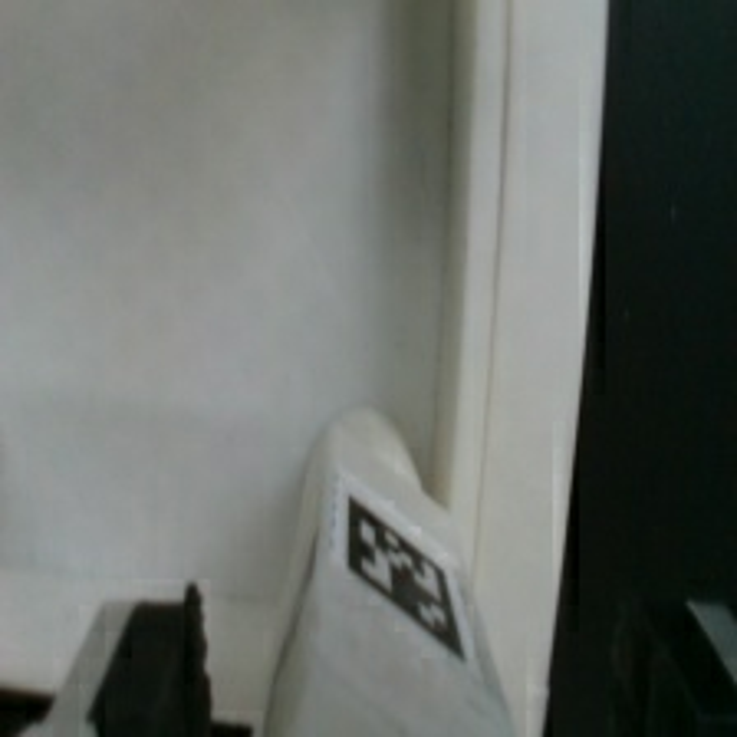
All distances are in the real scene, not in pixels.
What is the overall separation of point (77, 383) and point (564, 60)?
0.421 ft

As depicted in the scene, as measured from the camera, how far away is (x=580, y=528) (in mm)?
150

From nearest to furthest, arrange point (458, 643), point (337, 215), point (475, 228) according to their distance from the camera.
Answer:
point (458, 643)
point (475, 228)
point (337, 215)

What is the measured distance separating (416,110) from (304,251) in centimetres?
3.6

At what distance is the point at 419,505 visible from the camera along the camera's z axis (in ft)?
0.38

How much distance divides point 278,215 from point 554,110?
0.226 ft

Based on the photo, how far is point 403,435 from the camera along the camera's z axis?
14.3cm

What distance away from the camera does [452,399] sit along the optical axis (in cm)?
12.2

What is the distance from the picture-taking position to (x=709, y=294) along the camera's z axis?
14.5 cm

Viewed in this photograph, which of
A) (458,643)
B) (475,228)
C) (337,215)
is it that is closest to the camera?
(458,643)

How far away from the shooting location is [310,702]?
2.29 inches

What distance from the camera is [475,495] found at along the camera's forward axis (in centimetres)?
11.9

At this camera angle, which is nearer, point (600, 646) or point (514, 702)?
point (514, 702)

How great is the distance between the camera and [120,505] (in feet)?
0.47

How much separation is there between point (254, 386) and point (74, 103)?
60 mm

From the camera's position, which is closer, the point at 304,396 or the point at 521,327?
the point at 521,327

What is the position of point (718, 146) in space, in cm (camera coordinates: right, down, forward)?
(9.3, -3.3, 14.1)

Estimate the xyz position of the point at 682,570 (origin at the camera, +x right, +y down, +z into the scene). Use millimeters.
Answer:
(90, 34, 153)

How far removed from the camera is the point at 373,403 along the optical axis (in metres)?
0.14

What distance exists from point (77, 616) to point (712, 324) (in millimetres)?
179

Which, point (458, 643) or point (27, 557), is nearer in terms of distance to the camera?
point (458, 643)

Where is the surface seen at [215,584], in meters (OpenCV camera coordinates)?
(-0.044, 0.035, 0.146)

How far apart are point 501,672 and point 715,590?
0.253ft
